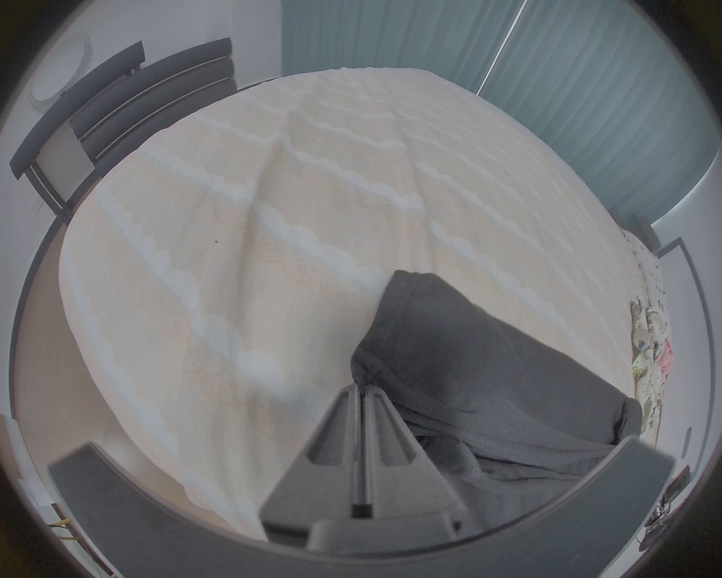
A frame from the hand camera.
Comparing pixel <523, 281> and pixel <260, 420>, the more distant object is pixel <523, 281>.
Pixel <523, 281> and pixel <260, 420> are 224 millimetres apart.
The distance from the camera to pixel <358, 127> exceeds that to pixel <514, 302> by 54 millimetres.
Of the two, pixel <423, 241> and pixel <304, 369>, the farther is pixel <423, 241>.
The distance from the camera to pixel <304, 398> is 86 millimetres.
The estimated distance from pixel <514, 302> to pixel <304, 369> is 166 millimetres.
